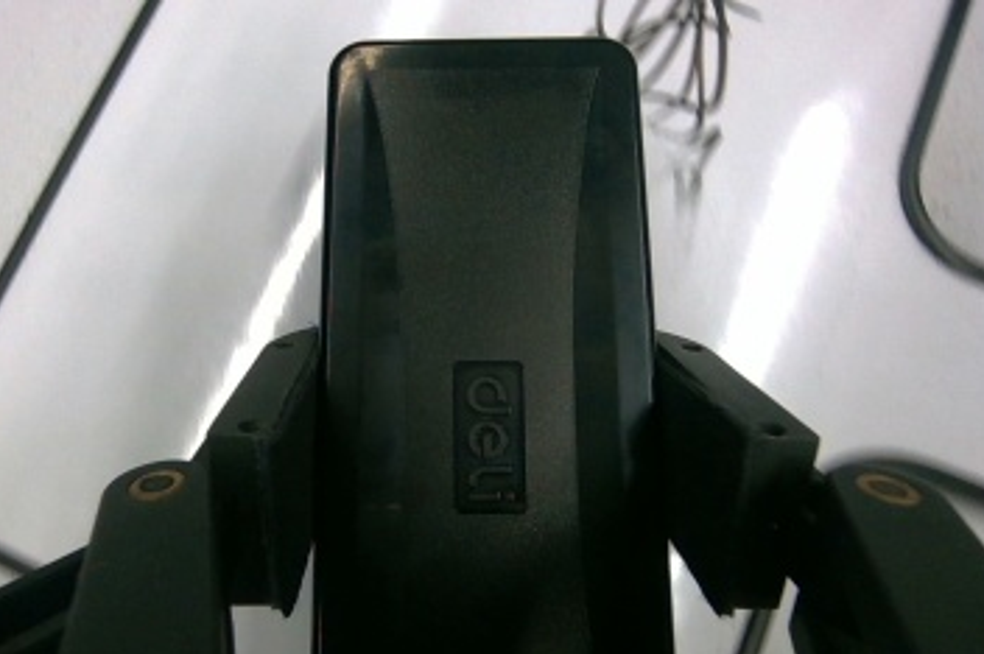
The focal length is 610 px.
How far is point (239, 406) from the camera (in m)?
0.071
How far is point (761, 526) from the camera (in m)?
0.064
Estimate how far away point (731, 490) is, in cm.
6.4
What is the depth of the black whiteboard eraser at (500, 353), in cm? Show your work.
Actual size ≈ 4.4 cm
Edges: (325, 353), (652, 353)
Apparent size = 652 − 325 = 327 px
Distance from the camera = focal length × actual size ÷ apparent size = 610 × 4.4 ÷ 327 = 8.2 cm
